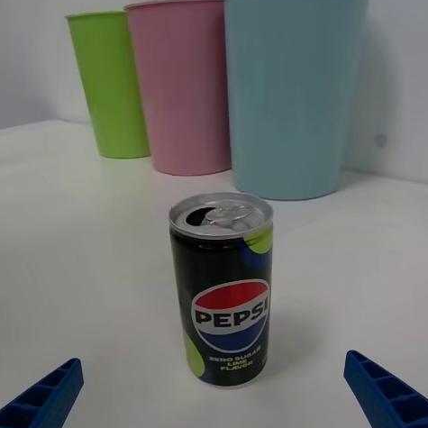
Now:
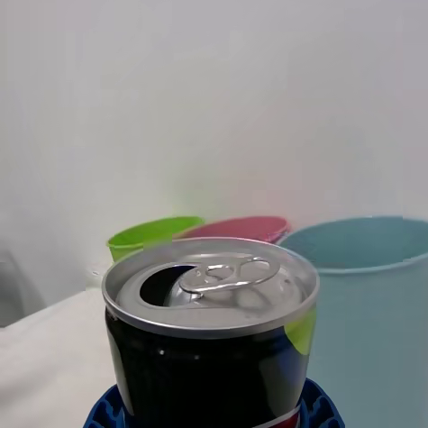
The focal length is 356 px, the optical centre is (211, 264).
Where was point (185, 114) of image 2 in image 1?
out of view
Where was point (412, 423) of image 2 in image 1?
[316, 170]
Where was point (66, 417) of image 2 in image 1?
[16, 182]
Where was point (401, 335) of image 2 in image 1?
[317, 69]
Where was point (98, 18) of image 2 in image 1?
out of view
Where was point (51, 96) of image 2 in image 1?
out of view
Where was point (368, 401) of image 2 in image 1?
[283, 142]
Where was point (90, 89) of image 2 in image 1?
out of view
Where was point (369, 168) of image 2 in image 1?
out of view
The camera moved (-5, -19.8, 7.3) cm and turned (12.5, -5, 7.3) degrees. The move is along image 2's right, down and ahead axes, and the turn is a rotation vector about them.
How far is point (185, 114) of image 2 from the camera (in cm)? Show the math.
Match in image 1: out of view, so can't triangulate
Depth ≈ 55.7 cm
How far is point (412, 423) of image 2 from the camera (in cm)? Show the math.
Match in image 1: (316, 170)
Lens distortion: small
With the camera's turn undone = (316, 170) rotated by (-12.5, 5, -7.3) degrees = (338, 234)
Parallax in y = 234 - 423 = -189 px
Pixels from centre = 234 - 264 = -30 px
Depth = (focal length × move down - pixels from centre × move ahead) / parallax = (356 × (-19.8) - (-30) × 7.3) / (-189) = (-7048.8 - (-219)) / (-189) = -6829.8 / (-189) = 36.1 cm
